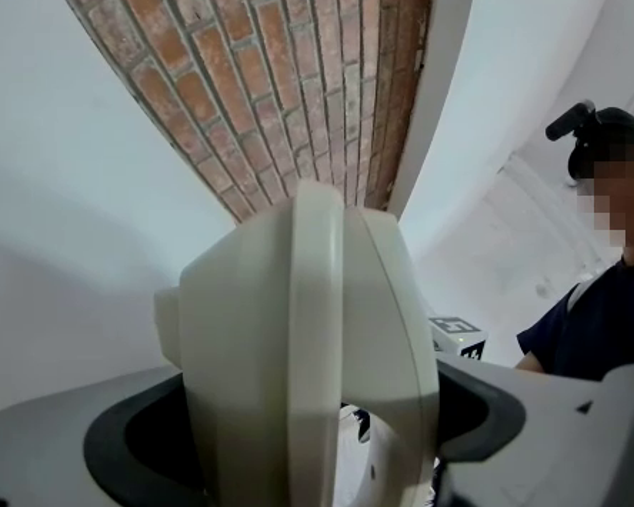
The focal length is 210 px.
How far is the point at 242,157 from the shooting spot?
489 millimetres

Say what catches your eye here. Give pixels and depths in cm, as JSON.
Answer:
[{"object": "handset", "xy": [310, 376], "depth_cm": 5.5}]

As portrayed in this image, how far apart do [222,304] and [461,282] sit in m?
3.494

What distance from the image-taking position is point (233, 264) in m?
0.067

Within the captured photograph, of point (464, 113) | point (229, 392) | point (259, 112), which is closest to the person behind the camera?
point (229, 392)

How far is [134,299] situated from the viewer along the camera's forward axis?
0.686 feet

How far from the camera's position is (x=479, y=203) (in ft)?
7.323

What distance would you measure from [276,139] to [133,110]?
0.325m

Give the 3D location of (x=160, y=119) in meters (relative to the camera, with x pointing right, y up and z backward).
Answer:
(-0.288, 0.251, -0.310)

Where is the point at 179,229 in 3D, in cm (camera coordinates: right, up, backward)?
(-23.4, 4.2, -32.9)

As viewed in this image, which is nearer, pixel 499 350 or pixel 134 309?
pixel 134 309

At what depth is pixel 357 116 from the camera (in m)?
0.572

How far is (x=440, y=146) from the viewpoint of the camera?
2.210 feet

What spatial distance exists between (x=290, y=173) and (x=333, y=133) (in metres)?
0.173

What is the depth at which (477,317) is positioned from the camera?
274.7 centimetres

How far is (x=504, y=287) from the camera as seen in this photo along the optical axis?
245.1 cm

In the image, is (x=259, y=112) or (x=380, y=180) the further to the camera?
(x=380, y=180)

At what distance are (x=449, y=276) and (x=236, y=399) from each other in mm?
3450
